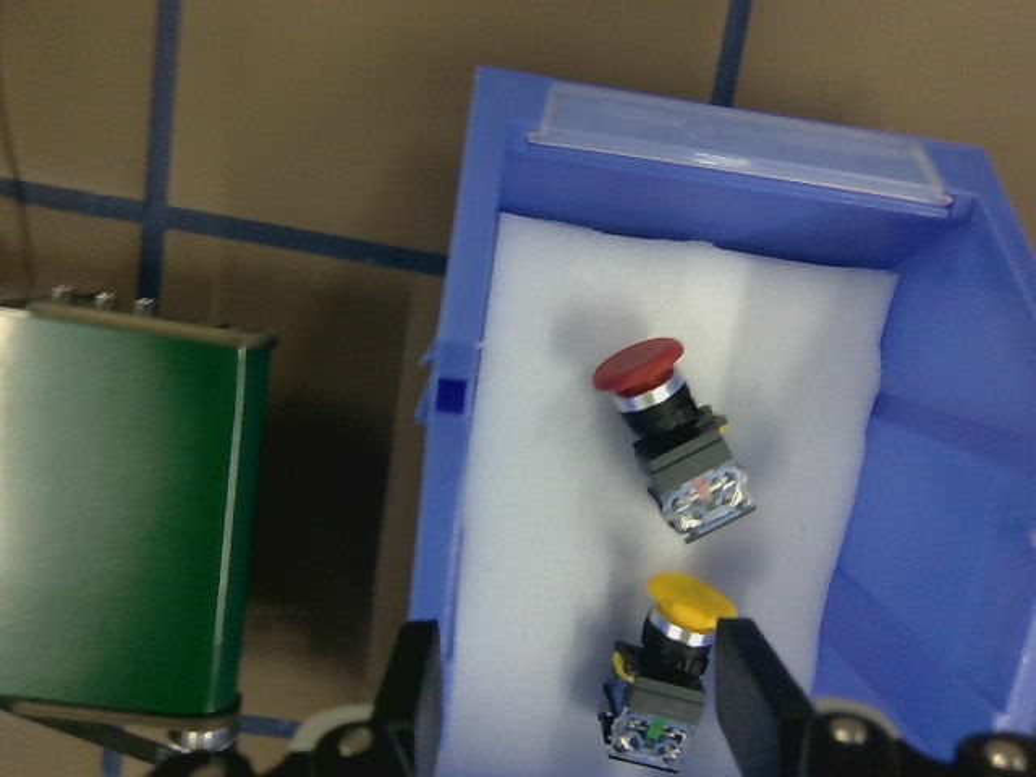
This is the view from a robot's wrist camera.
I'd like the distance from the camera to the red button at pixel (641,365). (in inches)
11.4 inches.
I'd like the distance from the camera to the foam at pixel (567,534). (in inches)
13.1 inches.
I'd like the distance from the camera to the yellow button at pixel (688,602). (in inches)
12.3 inches.
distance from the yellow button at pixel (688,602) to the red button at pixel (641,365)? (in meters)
0.103 meters.
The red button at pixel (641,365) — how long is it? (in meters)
0.037 meters.
